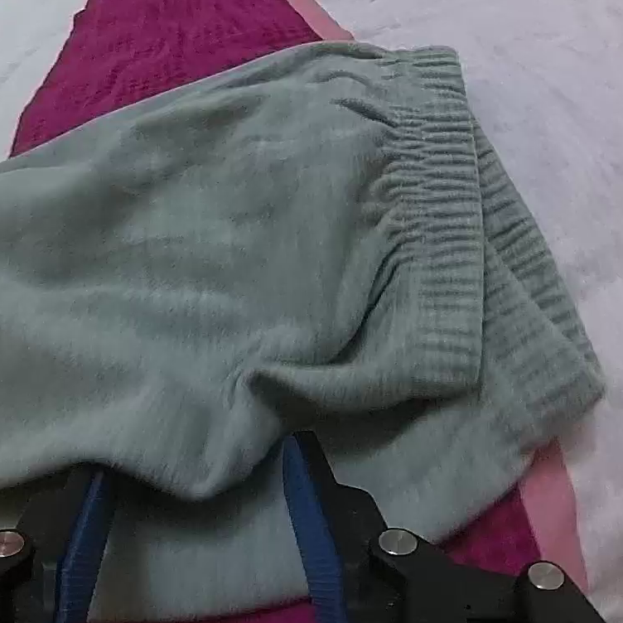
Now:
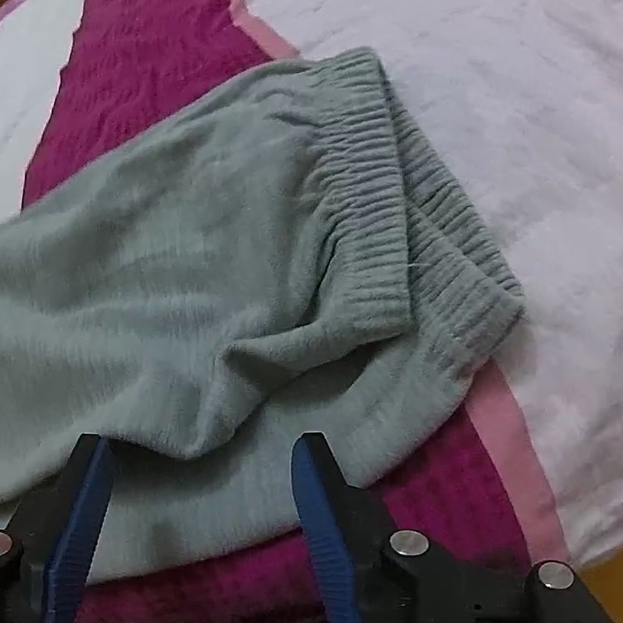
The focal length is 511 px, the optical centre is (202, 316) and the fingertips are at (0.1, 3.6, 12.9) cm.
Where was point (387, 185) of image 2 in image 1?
[466, 213]
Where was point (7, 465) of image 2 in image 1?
out of view
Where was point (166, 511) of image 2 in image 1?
[157, 554]
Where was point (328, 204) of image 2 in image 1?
[394, 219]
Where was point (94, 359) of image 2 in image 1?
[86, 354]
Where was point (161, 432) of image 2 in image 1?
[166, 465]
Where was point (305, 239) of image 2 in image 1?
[362, 256]
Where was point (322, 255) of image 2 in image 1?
[379, 279]
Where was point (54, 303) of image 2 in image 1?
[38, 274]
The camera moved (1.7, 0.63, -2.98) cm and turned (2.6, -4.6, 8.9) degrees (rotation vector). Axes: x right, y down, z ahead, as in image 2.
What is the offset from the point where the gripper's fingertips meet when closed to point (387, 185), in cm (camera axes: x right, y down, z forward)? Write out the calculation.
Match in image 1: (466, 213)
Lens distortion: too large to triangulate
Estimated depth ≈ 14.0 cm
Right of the camera ≈ 5.4 cm
Down from the camera ≈ -3.8 cm
From the fingertips = (right, down, depth) − fingertips = (5.4, -3.8, 14.0) − (0.1, 3.6, 12.9) = (5.3, -7.4, 1.1) cm
Between the fingers? no
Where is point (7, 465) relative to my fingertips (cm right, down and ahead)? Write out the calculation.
Match in image 1: out of view, so can't triangulate
Estimated depth ≈ 18.1 cm
Right of the camera ≈ -7.5 cm
Down from the camera ≈ 5.7 cm
From the fingertips = (right, down, depth) − fingertips = (-7.5, 5.7, 18.1) − (0.1, 3.6, 12.9) = (-7.6, 2.1, 5.2) cm
Between the fingers? no
